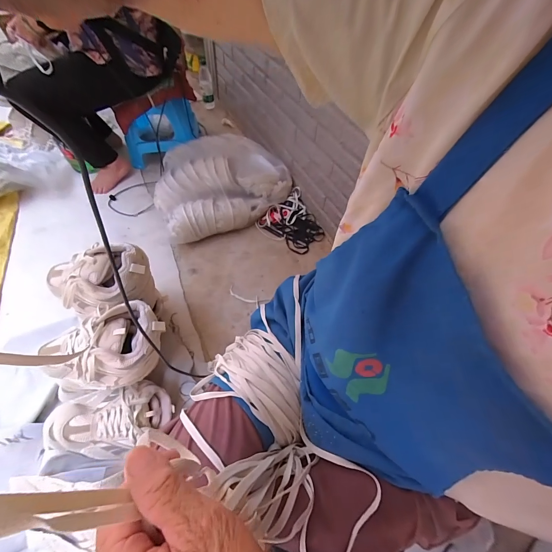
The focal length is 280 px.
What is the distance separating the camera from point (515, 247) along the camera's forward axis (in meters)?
0.153

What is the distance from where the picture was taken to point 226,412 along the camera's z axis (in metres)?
0.348

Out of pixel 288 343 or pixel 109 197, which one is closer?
pixel 288 343

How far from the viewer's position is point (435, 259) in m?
0.196

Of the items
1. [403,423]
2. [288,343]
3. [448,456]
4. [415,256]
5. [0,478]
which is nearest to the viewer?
[415,256]

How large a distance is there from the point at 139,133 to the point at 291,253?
1034 millimetres

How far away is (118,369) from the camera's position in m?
0.484

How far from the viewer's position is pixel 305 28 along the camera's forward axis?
16.0cm

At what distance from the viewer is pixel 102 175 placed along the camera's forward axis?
1.205 meters

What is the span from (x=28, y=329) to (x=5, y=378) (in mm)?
145

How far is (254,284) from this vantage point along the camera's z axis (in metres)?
0.967

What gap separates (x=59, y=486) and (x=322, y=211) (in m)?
1.011

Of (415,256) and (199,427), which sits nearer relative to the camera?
(415,256)

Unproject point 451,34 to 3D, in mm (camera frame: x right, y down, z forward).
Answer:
(91, -126, 146)

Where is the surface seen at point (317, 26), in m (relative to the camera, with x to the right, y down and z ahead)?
(0.024, -0.142, 0.160)

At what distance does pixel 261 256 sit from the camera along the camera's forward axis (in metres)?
1.039

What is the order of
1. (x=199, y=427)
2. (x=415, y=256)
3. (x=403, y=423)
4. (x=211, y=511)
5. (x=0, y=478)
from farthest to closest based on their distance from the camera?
(x=0, y=478) → (x=199, y=427) → (x=403, y=423) → (x=415, y=256) → (x=211, y=511)

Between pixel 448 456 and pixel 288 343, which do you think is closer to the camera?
pixel 448 456

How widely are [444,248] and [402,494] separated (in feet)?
1.005

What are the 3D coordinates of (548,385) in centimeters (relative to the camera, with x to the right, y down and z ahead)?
(15.0, 6.0, 15.5)

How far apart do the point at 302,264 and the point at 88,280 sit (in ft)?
2.230

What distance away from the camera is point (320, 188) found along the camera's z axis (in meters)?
1.023

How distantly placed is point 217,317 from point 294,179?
0.661 meters
